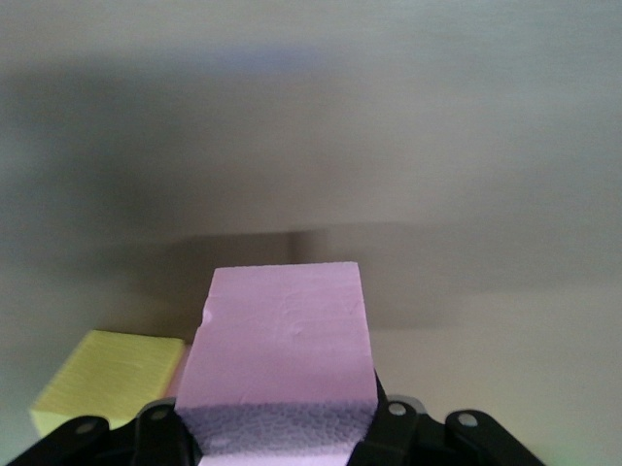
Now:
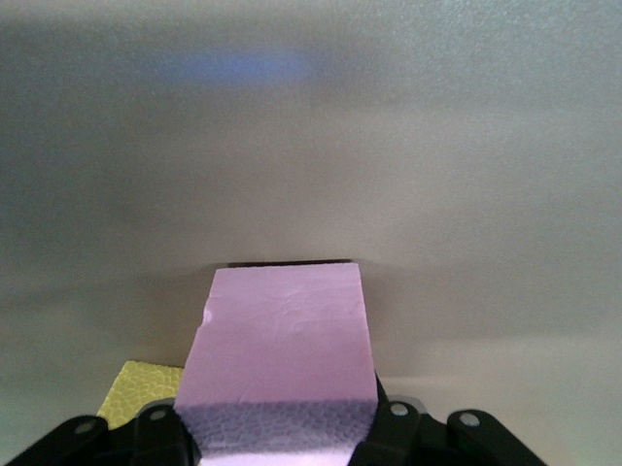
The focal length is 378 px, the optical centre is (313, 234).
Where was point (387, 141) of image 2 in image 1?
[253, 145]
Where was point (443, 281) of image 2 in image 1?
[326, 252]
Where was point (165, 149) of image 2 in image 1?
[96, 163]
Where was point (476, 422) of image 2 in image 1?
on the gripper
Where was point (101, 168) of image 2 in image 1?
[53, 181]
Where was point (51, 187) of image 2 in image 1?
[21, 198]
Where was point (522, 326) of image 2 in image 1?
[402, 287]
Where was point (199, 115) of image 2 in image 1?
[115, 137]
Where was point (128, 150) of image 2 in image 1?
[70, 167]
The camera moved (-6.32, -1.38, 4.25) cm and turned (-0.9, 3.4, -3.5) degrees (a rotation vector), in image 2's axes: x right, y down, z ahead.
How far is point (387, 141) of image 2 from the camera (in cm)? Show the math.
Match in image 1: (253, 145)
Lens distortion: small
With the camera's turn undone = (253, 145) rotated by (0.9, -3.4, 3.5) degrees = (235, 133)
Disparity in x = 235 - 387 = -152 px
Pixels from centre = 235 - 313 = -78 px
Depth = (focal length · move right - pixels from centre · move ahead) / disparity = (378 · (-6.32) - (-78) · 4.25) / (-152) = (-2388.96 - (-331.5)) / (-152) = -2057.46 / (-152) = 13.5 cm
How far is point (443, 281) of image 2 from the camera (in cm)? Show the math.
Match in image 1: (326, 252)
Lens distortion: small
With the camera's turn undone = (326, 252) rotated by (0.9, -3.4, 3.5) degrees = (303, 246)
Disparity in x = 303 - 443 = -140 px
Pixels from centre = 303 - 313 = -10 px
Depth = (focal length · move right - pixels from centre · move ahead) / disparity = (378 · (-6.32) - (-10) · 4.25) / (-140) = (-2388.96 - (-42.5)) / (-140) = -2346.46 / (-140) = 16.8 cm
